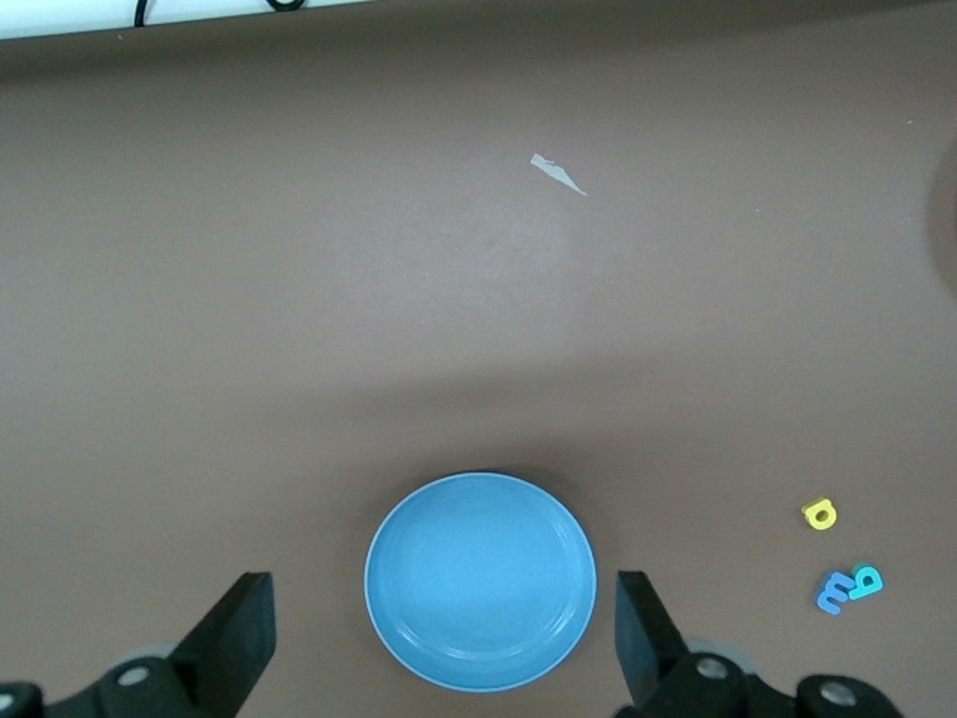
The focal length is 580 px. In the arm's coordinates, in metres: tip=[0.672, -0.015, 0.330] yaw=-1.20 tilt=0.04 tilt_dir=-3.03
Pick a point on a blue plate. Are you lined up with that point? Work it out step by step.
Blue plate: pixel (480, 564)
Where the gripper would land: (476, 385)
Error right in the picture: about 0.001 m
Error up in the picture: about -0.160 m
Picture right, in the arm's axes = (cos(yaw), sin(yaw)) = (cos(-1.20), sin(-1.20)) = (0.362, -0.932)
Picture up, in the arm's axes = (-sin(yaw), cos(yaw)) = (0.932, 0.362)
Move = error right * picture right + error up * picture up = 0.001 * (0.362, -0.932) + (-0.160) * (0.932, 0.362) = (-0.149, -0.059) m
New position = tip + move = (0.672, -0.015) + (-0.149, -0.059) = (0.523, -0.074) m
Length of the move = sqrt((-0.149)^2 + (-0.059)^2) = 0.160 m
Lined up (within 0.02 m)? 0.160 >= 0.02, so no
